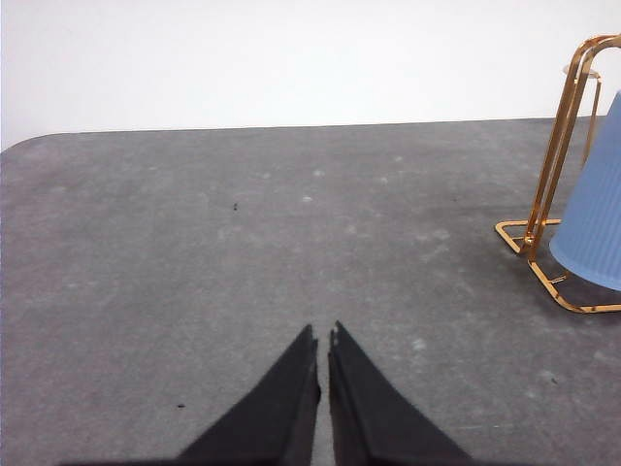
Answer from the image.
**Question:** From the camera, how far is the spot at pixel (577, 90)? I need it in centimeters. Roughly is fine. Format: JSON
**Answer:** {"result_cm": 30}

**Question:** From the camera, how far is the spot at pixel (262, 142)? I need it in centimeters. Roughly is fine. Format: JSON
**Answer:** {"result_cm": 65}

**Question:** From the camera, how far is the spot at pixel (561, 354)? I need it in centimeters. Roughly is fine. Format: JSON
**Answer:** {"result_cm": 28}

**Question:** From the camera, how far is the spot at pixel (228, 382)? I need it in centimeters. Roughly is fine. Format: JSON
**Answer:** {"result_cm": 27}

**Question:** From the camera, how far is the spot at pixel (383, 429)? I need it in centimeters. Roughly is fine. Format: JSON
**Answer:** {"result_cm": 8}

